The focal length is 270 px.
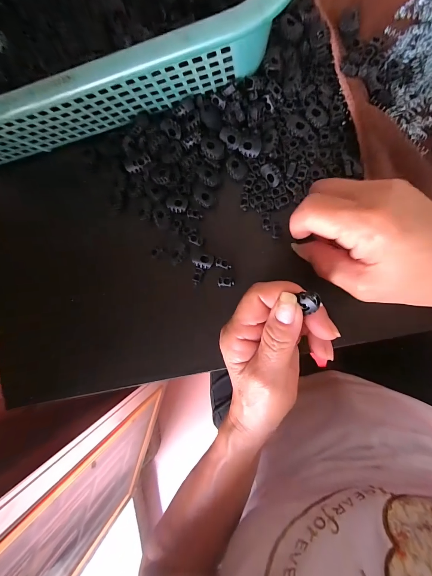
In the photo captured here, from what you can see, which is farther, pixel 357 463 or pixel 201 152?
pixel 357 463

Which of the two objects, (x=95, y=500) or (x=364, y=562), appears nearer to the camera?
(x=364, y=562)

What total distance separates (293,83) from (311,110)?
1.10 inches

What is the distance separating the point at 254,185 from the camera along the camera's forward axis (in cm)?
24.9

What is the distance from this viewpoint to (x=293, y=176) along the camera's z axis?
9.56 inches

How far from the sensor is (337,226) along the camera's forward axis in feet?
0.53

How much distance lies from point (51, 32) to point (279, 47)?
239 mm

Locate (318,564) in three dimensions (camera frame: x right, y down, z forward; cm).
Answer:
(7.4, 19.8, 19.7)

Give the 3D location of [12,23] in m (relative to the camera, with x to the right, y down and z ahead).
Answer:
(-0.207, -0.271, 0.282)

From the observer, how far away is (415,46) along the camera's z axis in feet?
0.71

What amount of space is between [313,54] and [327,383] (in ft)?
1.18

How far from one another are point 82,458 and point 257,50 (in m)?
0.65

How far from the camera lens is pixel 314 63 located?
0.760 feet

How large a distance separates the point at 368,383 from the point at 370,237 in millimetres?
298

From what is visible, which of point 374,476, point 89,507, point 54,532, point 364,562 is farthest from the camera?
point 89,507

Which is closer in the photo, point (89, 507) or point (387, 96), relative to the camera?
point (387, 96)

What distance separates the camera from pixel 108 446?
2.050 feet

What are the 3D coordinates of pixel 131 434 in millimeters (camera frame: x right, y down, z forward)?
(-229, 403, 771)

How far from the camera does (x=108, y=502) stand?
76.4 centimetres

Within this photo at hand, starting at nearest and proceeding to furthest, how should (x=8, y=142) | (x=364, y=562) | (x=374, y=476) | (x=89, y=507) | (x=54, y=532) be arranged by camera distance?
(x=364, y=562), (x=8, y=142), (x=374, y=476), (x=54, y=532), (x=89, y=507)

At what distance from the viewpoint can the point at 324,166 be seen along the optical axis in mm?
237

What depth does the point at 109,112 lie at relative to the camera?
242 millimetres

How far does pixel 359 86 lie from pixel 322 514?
0.36 metres
